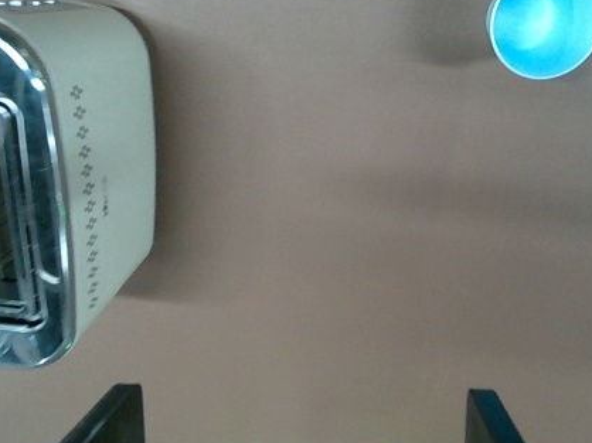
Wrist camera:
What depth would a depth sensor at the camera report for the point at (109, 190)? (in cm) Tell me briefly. 42.0 centimeters from the camera.
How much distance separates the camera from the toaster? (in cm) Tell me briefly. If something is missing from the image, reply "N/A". 39.5 centimeters.
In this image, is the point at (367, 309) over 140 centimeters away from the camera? No.
